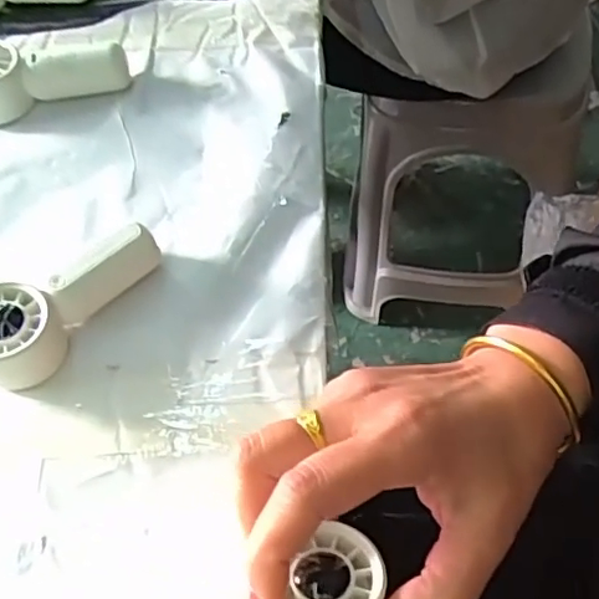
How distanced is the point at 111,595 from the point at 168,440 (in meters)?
0.07

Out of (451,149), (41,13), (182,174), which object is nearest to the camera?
(182,174)

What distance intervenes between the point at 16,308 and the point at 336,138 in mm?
1212

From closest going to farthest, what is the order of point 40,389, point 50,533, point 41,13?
point 50,533 < point 40,389 < point 41,13

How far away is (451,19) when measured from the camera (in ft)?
2.29

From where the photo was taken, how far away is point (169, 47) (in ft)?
1.64

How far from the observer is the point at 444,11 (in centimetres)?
68.9

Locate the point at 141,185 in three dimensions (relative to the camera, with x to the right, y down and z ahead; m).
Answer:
(-0.097, -0.069, 0.430)

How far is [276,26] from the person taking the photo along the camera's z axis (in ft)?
1.66

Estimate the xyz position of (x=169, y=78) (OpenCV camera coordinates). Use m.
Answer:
(-0.089, -0.151, 0.487)

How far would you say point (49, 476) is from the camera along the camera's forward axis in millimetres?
332

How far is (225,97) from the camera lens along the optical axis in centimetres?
46.9

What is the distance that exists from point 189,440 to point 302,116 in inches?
8.62

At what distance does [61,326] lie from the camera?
359 millimetres

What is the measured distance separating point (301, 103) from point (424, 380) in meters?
0.24

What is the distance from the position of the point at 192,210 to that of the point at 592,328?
0.24m

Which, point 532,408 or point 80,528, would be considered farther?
point 80,528

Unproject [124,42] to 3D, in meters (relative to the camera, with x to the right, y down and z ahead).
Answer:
(-0.126, -0.185, 0.513)

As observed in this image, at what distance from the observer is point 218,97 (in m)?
0.47

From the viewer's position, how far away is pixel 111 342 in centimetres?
37.0

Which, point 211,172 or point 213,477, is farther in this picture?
point 211,172

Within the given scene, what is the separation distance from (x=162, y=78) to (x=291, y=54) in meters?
0.09

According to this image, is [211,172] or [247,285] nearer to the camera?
[247,285]
